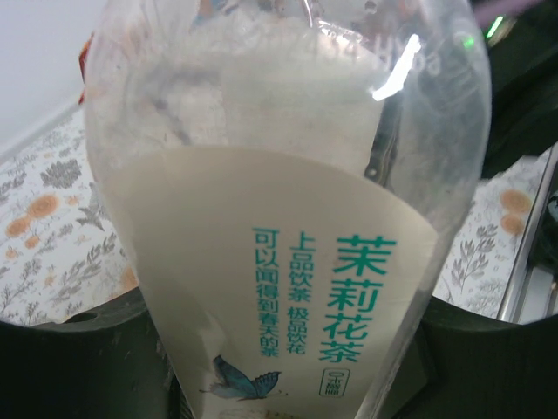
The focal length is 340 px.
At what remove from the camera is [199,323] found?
74mm

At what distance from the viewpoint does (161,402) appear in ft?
0.280

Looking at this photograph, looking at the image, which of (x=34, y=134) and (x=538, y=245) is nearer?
(x=538, y=245)

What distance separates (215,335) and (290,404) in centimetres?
2.9

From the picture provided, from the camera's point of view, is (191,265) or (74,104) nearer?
(191,265)

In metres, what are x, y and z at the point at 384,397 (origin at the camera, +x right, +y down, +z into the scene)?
(0.028, 0.048, 0.088)

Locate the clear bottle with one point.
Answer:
(288, 218)

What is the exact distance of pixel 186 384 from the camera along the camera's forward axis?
90 millimetres

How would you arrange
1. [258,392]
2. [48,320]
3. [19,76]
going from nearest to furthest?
[258,392], [48,320], [19,76]

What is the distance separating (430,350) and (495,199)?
48.4cm

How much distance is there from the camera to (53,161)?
21.03 inches

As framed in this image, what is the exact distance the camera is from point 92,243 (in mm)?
450

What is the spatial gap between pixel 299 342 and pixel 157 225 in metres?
0.038

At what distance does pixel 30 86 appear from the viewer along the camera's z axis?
1.837 ft

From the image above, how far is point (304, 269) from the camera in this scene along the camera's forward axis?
6.2 centimetres

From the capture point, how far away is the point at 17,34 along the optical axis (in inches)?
20.23

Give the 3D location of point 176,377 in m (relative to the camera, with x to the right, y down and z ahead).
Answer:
(-0.026, 0.045, 0.091)

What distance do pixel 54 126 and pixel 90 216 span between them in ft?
0.742
